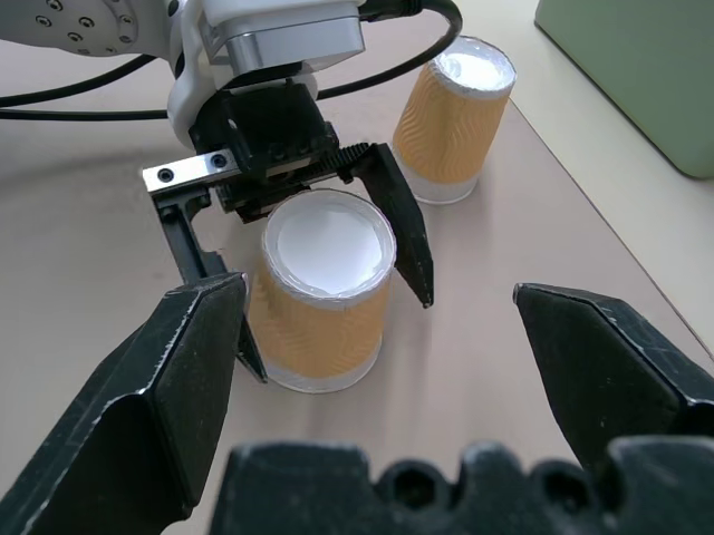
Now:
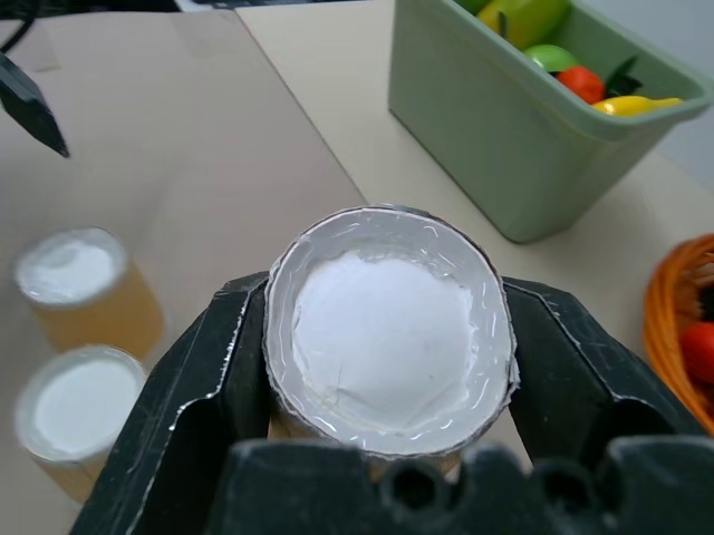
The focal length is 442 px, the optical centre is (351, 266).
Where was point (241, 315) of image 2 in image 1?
on the gripper
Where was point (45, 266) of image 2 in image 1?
hidden
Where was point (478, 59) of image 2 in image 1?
out of view
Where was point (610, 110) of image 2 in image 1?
out of view
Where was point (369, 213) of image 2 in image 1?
moved
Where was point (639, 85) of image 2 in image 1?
out of view
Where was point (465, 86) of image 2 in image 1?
out of view
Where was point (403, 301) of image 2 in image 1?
out of view
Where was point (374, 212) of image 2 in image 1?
moved
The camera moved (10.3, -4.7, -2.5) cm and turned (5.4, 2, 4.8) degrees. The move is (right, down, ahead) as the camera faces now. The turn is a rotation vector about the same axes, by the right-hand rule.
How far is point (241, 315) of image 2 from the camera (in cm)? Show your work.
Same point in image 1: it moves with the camera, so can't triangulate
Depth by eye ≈ 7.2 cm
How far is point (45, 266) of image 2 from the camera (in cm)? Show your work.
Same point in image 1: hidden, so can't triangulate
Depth by eye ≈ 22.6 cm
